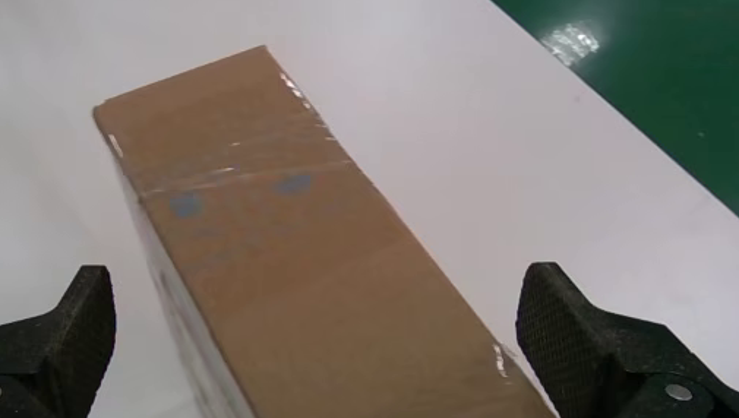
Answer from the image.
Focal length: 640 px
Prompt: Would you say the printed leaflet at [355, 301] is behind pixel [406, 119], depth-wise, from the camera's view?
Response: The camera can't see the printed leaflet from here.

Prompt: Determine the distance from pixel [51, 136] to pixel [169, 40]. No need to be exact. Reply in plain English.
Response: I get 124 mm.

